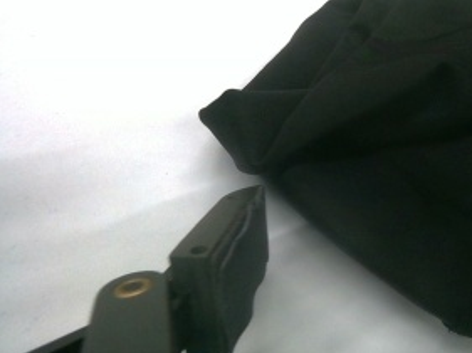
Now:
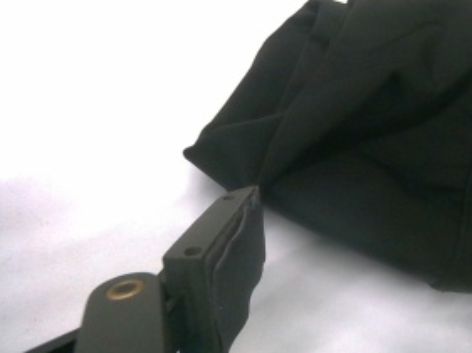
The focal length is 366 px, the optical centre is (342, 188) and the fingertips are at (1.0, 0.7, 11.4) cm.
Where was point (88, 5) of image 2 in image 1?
out of view
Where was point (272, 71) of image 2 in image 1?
[306, 54]
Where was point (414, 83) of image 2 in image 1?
[460, 86]
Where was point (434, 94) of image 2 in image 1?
out of view
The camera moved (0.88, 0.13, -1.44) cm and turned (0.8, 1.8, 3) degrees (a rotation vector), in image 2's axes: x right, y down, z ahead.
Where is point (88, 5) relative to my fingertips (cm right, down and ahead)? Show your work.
In image 1: out of view, so can't triangulate
Estimated depth: about 18.5 cm
Right of the camera: about -13.0 cm
Down from the camera: about -9.4 cm
From the fingertips = (right, down, depth) - fingertips = (-13.0, -9.4, 18.5) - (1.0, 0.7, 11.4) = (-14.0, -10.1, 7.1) cm
Would closing now pinch that exact spot? no
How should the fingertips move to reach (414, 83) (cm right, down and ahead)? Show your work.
In image 1: (460, 86)
Lens distortion: small
Without the rotation = (460, 86) rotated by (-0.8, -1.8, -3) degrees = (442, 87)
Parallax in x = 442 - 414 = 28 px
Pixels from centre = 442 - 342 = 100 px
Depth = (focal length * move right - pixels from centre * move ahead) / parallax = (366 * 0.88 - 100 * (-1.44)) / 28 = (322.08 - (-144)) / 28 = 466.08 / 28 = 16.6 cm
Right of the camera = (x - centre x) * depth / focal length = (414 - 342) * 16.6 / 366 = 3.3 cm
Down from the camera = (y - centre y) * depth / focal length = (83 - 188) * 16.6 / 366 = -4.8 cm
From the fingertips = (right, down, depth) - fingertips = (3.3, -4.8, 16.6) - (1.0, 0.7, 11.4) = (2.3, -5.5, 5.2) cm
Would closing now pinch that exact spot? no
